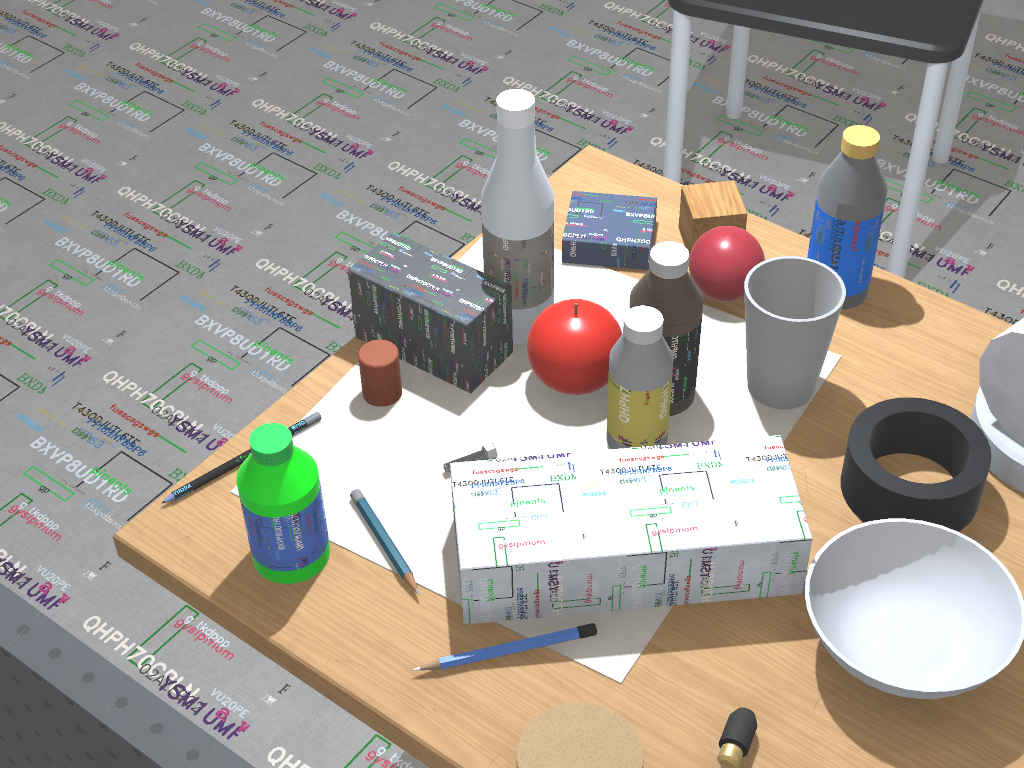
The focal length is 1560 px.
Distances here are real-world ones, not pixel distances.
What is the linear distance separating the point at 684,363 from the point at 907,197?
1.239m

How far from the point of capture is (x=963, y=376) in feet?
4.310

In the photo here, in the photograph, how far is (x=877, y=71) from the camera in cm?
296.0

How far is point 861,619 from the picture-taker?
1129 mm

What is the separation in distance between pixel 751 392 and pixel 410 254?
0.309 meters

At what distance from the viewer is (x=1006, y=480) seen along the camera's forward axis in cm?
122.0

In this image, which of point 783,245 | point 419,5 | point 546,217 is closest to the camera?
point 546,217

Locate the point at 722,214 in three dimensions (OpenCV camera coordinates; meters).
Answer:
(0.189, -0.152, 1.397)

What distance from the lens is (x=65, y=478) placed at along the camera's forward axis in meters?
2.244

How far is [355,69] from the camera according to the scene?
299.7 cm

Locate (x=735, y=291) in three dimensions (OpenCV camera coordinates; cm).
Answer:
(19.4, -8.0, 135.0)

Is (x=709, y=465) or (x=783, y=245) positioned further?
(x=783, y=245)

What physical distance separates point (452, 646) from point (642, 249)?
447mm

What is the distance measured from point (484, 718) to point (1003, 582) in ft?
1.244

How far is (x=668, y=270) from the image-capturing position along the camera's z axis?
1193 millimetres

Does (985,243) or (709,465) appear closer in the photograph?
(709,465)

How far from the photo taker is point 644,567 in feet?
3.640
